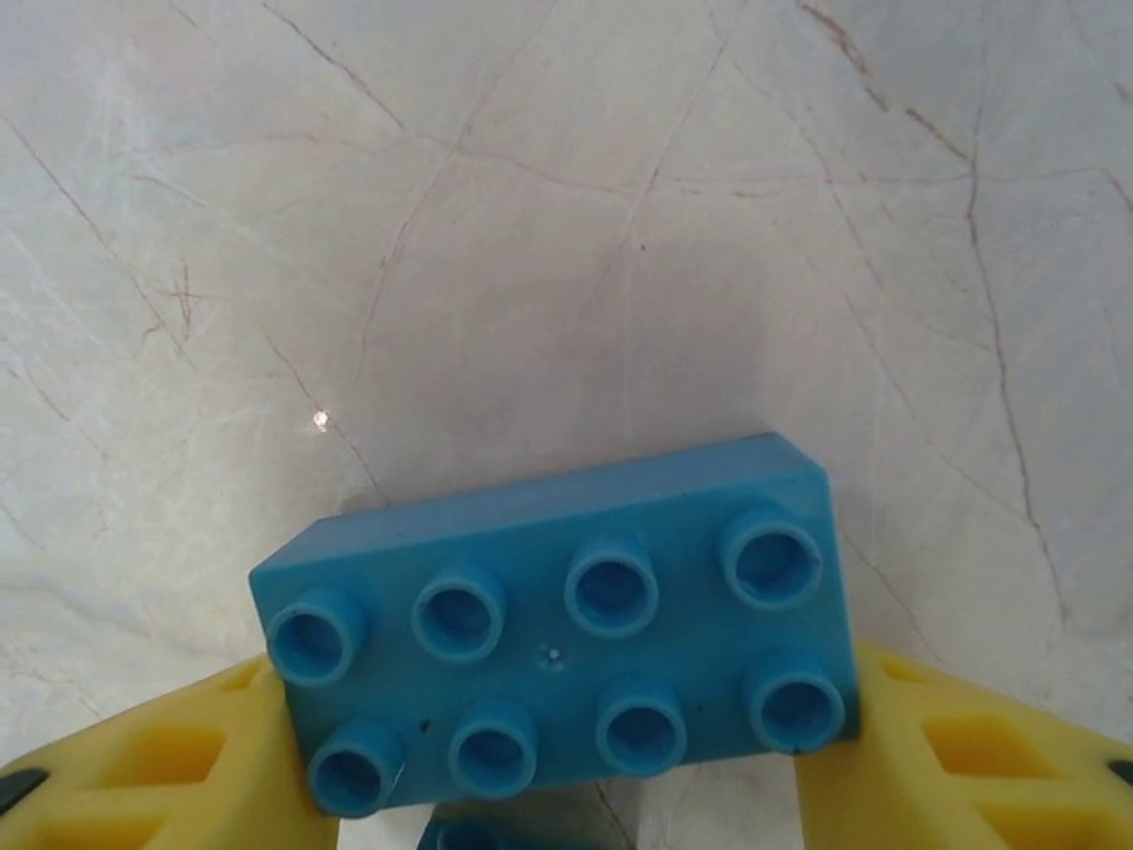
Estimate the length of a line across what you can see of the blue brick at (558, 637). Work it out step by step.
True span ≈ 3.5 cm
Edges: (529, 483), (585, 780)
Span in pixels = √((585 − 529)² + (780 − 483)²) = 302 px
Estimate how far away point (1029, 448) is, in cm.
8.7
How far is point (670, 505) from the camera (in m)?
0.072
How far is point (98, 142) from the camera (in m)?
0.095
